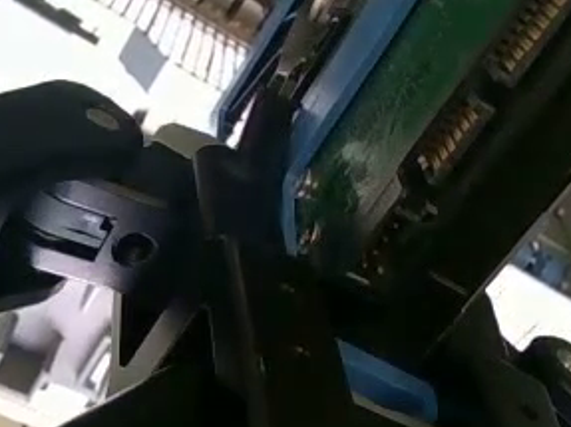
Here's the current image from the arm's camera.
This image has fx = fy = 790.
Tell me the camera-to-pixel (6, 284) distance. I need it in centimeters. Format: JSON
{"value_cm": 10.2}
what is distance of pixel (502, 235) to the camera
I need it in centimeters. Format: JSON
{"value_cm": 10.7}
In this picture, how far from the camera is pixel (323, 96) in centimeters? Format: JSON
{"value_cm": 13.7}
